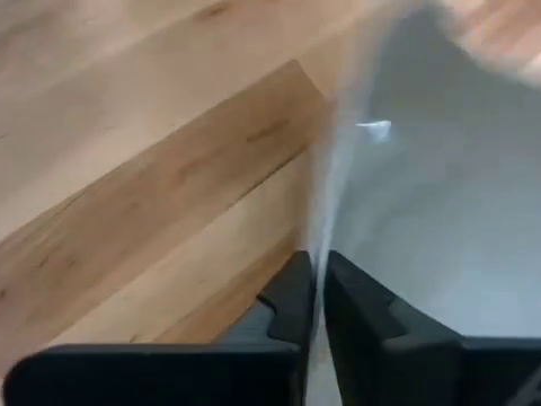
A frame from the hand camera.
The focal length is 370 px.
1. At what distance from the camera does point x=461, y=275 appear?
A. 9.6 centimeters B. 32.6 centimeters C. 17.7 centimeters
C.
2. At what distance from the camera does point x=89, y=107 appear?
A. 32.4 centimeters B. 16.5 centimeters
B.
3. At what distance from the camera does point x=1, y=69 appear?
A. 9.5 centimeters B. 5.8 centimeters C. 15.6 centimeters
C.
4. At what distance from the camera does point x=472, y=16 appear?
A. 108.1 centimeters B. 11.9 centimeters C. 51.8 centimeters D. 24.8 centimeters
D.
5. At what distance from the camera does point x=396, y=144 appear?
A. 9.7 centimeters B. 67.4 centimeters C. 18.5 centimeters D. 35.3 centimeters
C.
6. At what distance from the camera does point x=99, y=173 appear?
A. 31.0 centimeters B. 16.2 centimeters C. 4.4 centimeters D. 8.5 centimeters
B.
